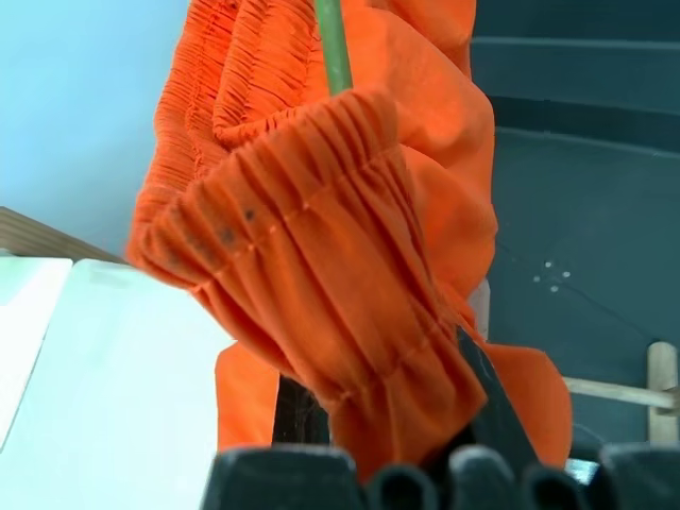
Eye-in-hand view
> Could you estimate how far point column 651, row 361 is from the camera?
31.2 in
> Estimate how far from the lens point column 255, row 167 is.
2.6 in
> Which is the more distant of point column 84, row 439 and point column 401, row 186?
point column 84, row 439
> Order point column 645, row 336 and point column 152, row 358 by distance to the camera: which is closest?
point column 152, row 358
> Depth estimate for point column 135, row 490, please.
12.8 in
